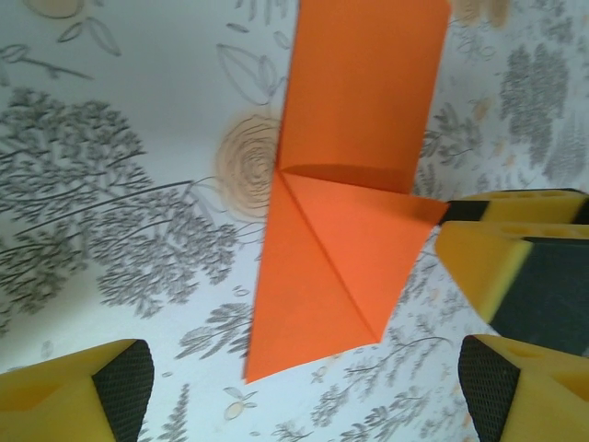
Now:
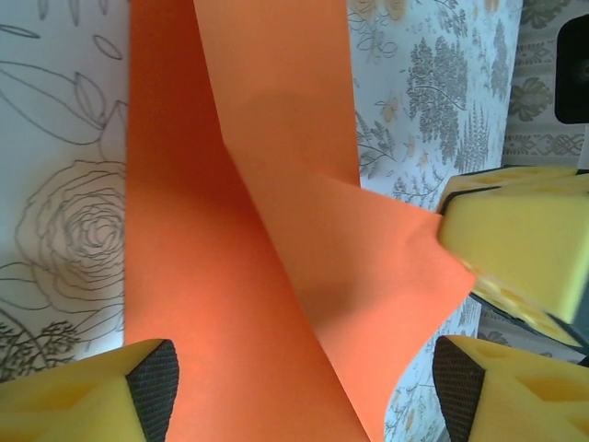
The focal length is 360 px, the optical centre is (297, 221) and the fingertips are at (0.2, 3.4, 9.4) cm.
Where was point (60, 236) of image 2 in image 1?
[237, 165]
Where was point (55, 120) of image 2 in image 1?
[247, 86]
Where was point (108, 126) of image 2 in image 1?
[274, 94]
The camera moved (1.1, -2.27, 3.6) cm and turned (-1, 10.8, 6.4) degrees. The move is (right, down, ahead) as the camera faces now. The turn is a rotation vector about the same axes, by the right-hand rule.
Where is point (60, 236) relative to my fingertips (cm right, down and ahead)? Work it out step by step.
Match in image 1: (237, 165)
Lens distortion: small
With the camera's turn undone = (237, 165) rotated by (1, -10.8, -6.4) degrees = (157, 167)
Disparity in x = 157 - 60 = 97 px
Pixels from centre = 157 - 297 = -140 px
Depth = (focal length * move right - pixels from centre * move ahead) / disparity = (360 * 1.1 - (-140) * 3.6) / 97 = (396 - (-504)) / 97 = 900 / 97 = 9.3 cm
Right of the camera = (x - centre x) * depth / focal length = (60 - 297) * 9.3 / 360 = -6.1 cm
Down from the camera = (y - centre y) * depth / focal length = (236 - 221) * 9.3 / 360 = 0.4 cm
From the fingertips = (right, down, depth) - fingertips = (-6.1, 0.4, 9.3) - (0.2, 3.4, 9.4) = (-6.3, -3.0, -0.1) cm
Would closing now pinch that exact spot? no
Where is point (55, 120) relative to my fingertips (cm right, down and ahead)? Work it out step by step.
Match in image 1: (247, 86)
Lens distortion: small
With the camera's turn undone = (247, 86) rotated by (1, -10.8, -6.4) degrees = (158, 83)
Disparity in x = 158 - 55 = 103 px
Pixels from centre = 158 - 297 = -139 px
Depth = (focal length * move right - pixels from centre * move ahead) / disparity = (360 * 1.1 - (-139) * 3.6) / 103 = (396 - (-500.4)) / 103 = 896.4 / 103 = 8.7 cm
Right of the camera = (x - centre x) * depth / focal length = (55 - 297) * 8.7 / 360 = -5.8 cm
Down from the camera = (y - centre y) * depth / focal length = (120 - 221) * 8.7 / 360 = -2.4 cm
From the fingertips = (right, down, depth) - fingertips = (-5.8, -2.4, 8.7) - (0.2, 3.4, 9.4) = (-6.0, -5.8, -0.7) cm
Would closing now pinch that exact spot? no
